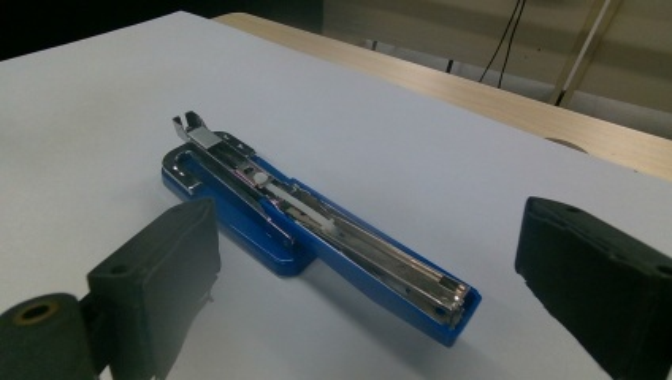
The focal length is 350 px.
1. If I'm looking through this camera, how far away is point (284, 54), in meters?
The camera is 0.40 m from point (284, 54).
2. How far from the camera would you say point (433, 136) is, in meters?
The depth is 0.28 m.
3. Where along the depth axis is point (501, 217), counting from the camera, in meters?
Around 0.21 m.
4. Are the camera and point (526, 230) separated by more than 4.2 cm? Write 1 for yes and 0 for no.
1
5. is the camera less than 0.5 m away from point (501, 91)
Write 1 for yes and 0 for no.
1
